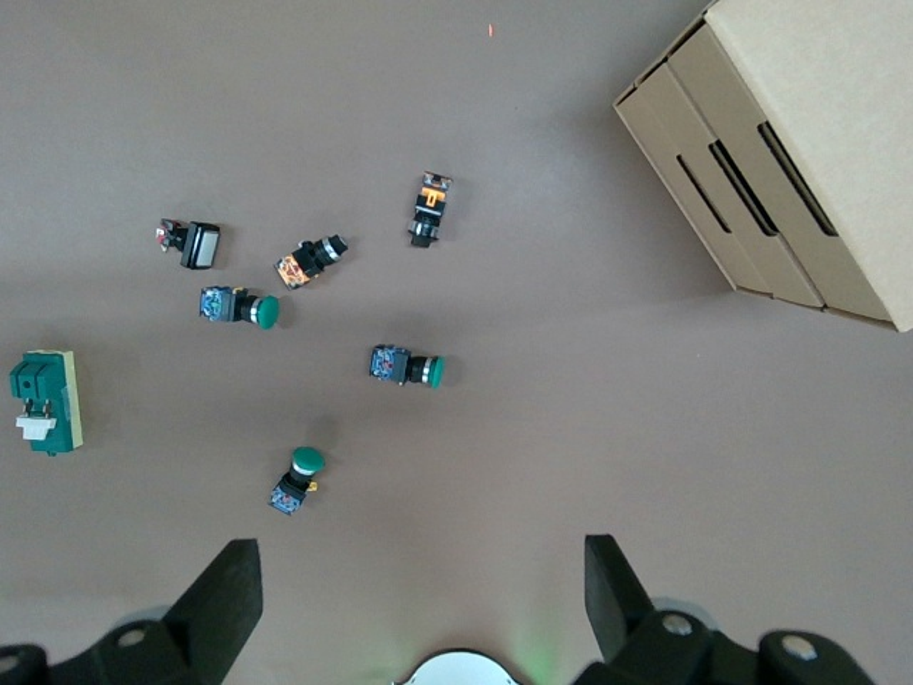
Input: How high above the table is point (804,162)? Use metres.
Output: 0.250
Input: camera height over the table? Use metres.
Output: 0.612
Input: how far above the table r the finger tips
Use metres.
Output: 0.465
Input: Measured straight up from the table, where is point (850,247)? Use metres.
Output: 0.249
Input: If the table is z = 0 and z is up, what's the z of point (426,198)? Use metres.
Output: 0.032
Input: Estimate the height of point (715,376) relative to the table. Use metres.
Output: 0.000
